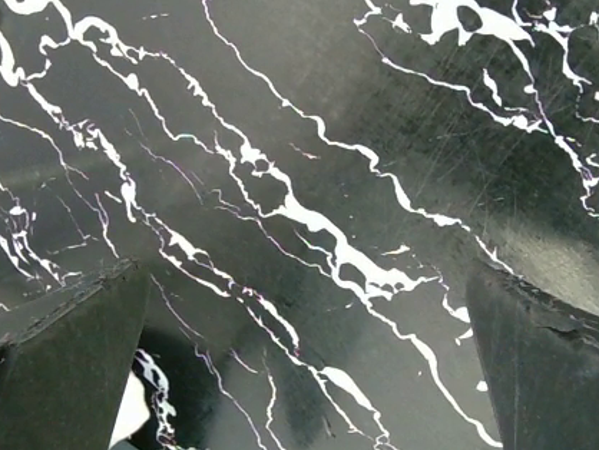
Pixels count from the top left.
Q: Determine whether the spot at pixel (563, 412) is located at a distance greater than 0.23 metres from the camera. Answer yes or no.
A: No.
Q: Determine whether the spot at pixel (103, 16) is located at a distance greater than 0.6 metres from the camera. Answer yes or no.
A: No.
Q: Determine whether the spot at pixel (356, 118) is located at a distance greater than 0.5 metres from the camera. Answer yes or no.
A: No.
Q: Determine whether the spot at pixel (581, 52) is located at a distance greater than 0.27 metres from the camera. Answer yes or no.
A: No.
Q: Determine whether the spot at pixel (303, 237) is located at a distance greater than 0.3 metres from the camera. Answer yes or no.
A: No.
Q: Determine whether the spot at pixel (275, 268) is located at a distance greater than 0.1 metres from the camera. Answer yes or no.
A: Yes.
